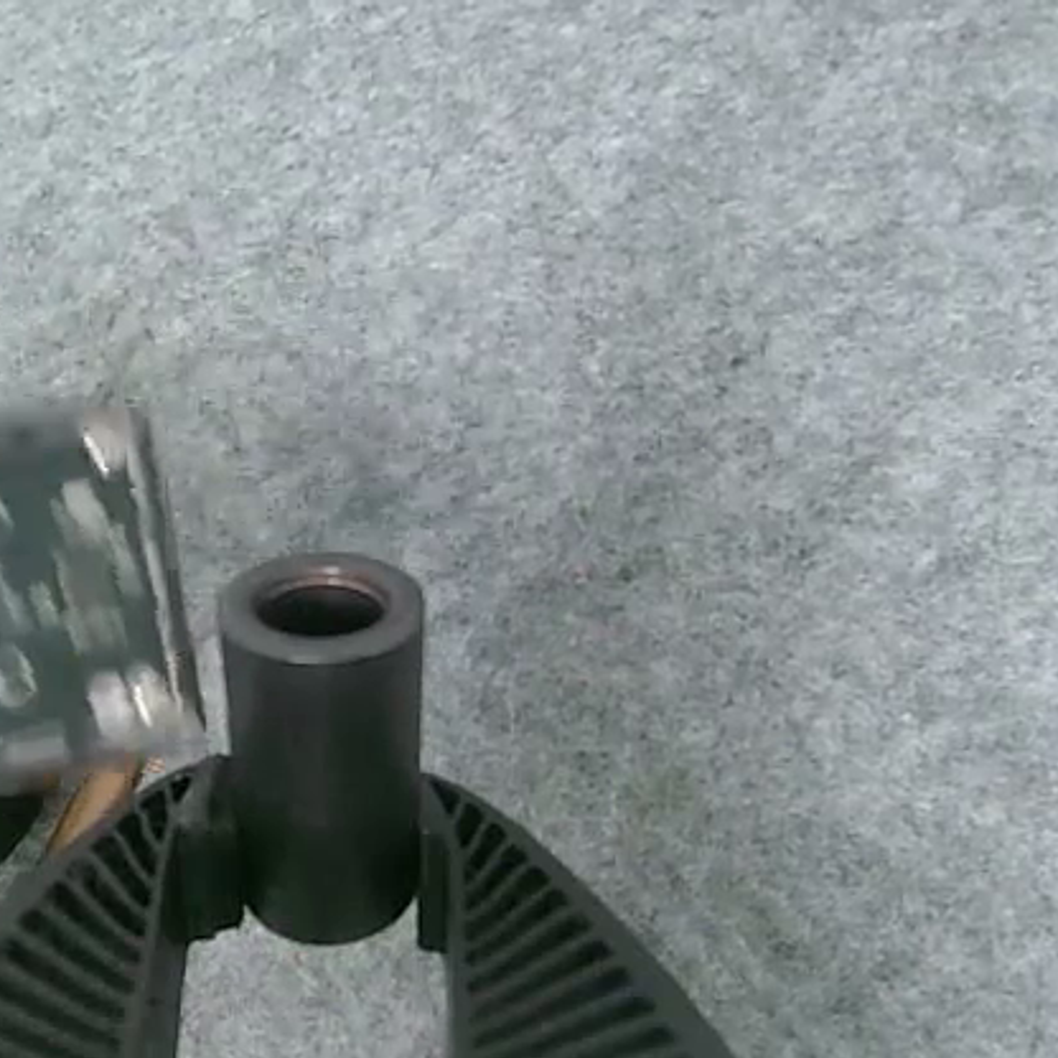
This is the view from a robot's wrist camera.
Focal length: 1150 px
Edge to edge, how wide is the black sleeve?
My estimate is 0.020 m.

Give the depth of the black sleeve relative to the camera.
That's 0.110 m.

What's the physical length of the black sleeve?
Roughly 0.042 m.

